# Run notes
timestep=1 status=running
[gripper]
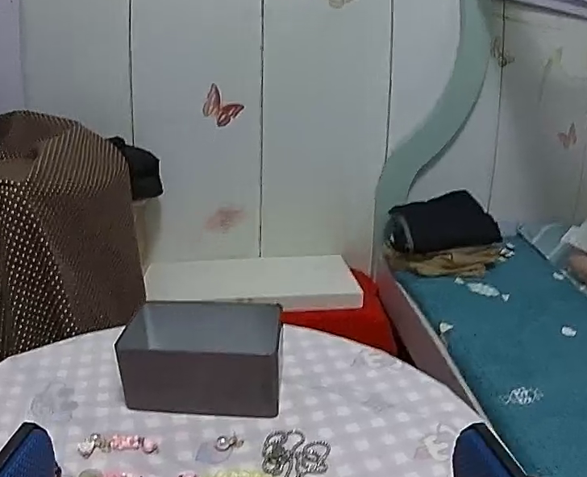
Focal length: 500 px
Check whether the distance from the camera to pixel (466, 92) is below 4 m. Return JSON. {"value": true}
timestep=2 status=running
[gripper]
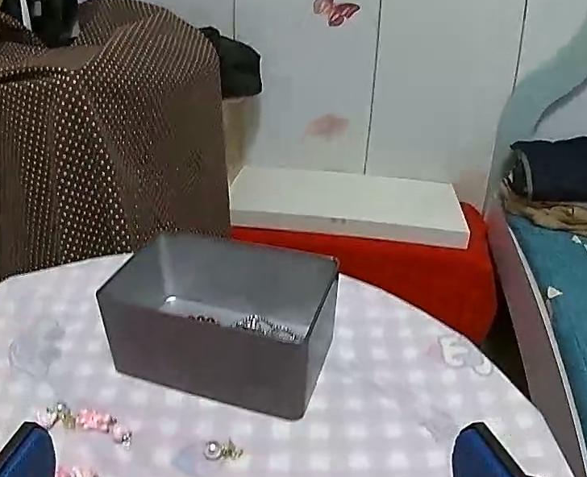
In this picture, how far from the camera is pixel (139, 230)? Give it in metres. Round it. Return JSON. {"value_m": 0.8}
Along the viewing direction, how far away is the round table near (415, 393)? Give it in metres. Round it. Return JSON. {"value_m": 0.3}
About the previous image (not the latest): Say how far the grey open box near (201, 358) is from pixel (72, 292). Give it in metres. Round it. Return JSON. {"value_m": 0.5}
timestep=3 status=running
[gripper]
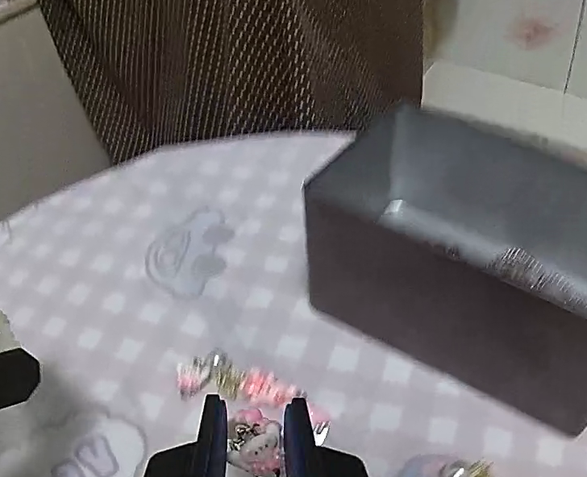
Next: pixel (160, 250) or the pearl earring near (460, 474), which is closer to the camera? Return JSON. {"value": "pearl earring near (460, 474)"}
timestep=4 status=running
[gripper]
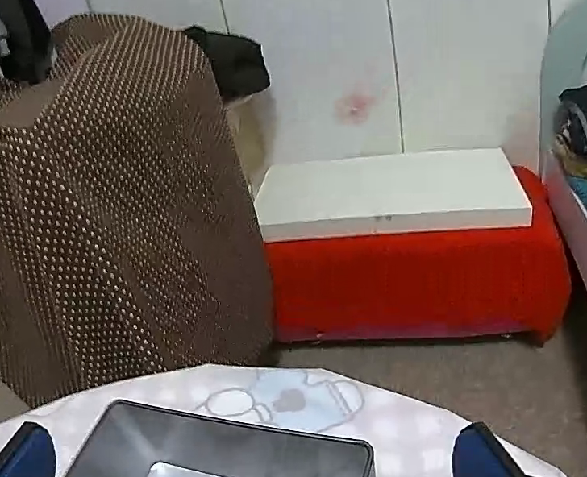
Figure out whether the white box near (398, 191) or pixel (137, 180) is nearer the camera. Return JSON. {"value": "pixel (137, 180)"}
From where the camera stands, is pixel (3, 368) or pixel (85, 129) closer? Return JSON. {"value": "pixel (85, 129)"}
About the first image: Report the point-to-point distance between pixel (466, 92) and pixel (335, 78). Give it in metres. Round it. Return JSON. {"value_m": 0.4}
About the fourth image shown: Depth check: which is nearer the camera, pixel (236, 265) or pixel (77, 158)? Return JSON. {"value": "pixel (77, 158)"}
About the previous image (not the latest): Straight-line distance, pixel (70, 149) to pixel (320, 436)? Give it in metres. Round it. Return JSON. {"value_m": 0.9}
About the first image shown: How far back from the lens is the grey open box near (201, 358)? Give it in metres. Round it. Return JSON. {"value_m": 0.4}
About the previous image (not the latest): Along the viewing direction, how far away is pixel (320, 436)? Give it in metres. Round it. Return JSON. {"value_m": 0.2}
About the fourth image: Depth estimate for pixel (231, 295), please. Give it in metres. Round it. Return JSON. {"value_m": 0.9}
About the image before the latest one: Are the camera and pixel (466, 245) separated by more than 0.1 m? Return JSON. {"value": true}
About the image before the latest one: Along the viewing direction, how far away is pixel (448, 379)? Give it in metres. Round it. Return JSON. {"value_m": 0.2}
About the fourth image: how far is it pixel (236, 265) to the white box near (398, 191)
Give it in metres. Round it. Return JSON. {"value_m": 0.4}
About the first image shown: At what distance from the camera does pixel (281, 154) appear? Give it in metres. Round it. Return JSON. {"value_m": 1.5}
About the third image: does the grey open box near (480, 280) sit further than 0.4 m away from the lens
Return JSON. {"value": false}
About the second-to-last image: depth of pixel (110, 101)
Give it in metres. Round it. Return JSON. {"value_m": 0.9}
